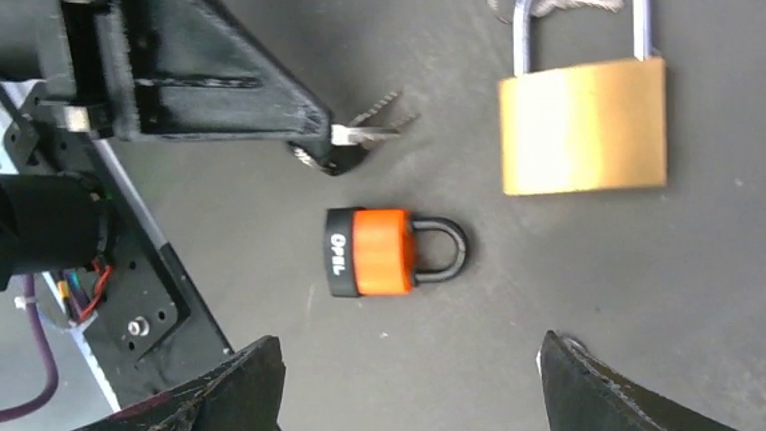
Which direction, left or right, is a sideways-moving arm going if it passes over the large brass padlock seen at (582,127) before the orange-and-black padlock seen at (368,243)?
Left
Sweeping a vertical line from the image's left edge toward its right, would it reach the orange-and-black padlock seen at (368,243) before the large brass padlock seen at (582,127)?
Yes
